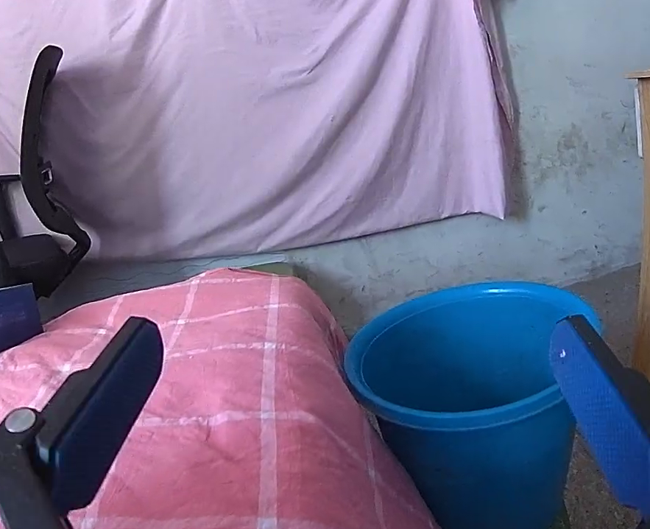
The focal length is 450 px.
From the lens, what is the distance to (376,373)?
1.611ft

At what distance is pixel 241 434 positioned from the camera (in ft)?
0.901

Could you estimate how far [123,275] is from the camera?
135.4 cm

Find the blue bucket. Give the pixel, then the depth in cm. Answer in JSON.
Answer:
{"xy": [462, 388], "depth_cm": 57.3}

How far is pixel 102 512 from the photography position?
0.206 metres

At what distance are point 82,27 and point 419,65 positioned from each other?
1.010m

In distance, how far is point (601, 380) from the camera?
0.081 metres

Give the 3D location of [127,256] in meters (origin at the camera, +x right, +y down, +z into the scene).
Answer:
(-0.601, -0.010, 1.289)

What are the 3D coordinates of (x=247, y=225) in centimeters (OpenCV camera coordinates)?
(-22.2, -10.8, 128.0)

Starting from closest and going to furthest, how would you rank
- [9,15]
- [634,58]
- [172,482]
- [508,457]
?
[172,482] < [508,457] < [9,15] < [634,58]

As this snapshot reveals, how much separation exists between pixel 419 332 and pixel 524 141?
0.990 m

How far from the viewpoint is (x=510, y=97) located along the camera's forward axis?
1.203 metres

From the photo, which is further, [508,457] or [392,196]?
[392,196]

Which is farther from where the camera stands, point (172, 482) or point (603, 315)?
point (603, 315)

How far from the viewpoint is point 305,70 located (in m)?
1.154

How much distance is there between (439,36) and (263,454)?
1.200m

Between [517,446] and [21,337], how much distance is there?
56.7cm

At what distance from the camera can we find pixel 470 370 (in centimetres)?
56.5
